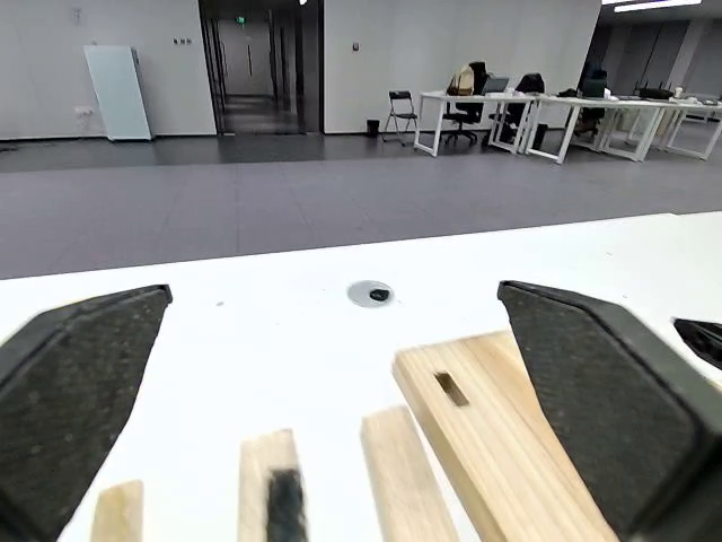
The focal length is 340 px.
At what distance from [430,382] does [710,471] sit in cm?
26.8

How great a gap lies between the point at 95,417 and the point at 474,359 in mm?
314

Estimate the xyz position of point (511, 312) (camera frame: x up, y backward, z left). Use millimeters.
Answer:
(-8, -93, -43)

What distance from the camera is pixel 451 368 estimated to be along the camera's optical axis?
31.8 centimetres

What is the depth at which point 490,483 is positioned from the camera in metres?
0.226

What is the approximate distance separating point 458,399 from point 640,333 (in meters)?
0.250

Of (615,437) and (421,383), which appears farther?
(421,383)

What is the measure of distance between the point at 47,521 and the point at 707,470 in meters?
0.098

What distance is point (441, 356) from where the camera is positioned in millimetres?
331

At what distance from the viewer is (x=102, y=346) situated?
71 mm

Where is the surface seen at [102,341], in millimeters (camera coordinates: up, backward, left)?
(-12, -71, 53)

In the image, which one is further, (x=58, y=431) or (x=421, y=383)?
(x=421, y=383)

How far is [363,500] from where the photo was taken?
0.769 feet

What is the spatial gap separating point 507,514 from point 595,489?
0.188 m

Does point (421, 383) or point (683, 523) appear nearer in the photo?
point (683, 523)

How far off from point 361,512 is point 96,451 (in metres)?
0.205

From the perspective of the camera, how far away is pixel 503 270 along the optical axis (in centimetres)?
54.2

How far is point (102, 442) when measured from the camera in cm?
7.2

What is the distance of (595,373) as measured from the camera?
0.206 feet

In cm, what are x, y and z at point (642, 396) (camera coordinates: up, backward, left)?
(-1.8, -5.2, -4.4)

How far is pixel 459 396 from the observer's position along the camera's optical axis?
29.2 cm
